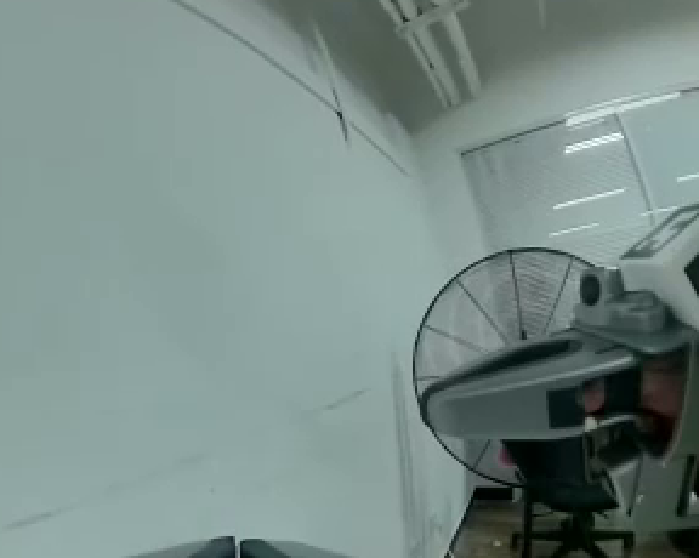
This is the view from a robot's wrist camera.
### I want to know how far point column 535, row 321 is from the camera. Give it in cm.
124.6 centimetres

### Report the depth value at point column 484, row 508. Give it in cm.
208.1 centimetres

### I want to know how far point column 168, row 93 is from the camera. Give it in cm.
69.7 centimetres

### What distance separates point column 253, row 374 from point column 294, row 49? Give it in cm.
131.2 centimetres

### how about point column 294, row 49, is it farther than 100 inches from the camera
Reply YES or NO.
NO

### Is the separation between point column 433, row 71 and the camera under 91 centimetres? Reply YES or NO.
NO

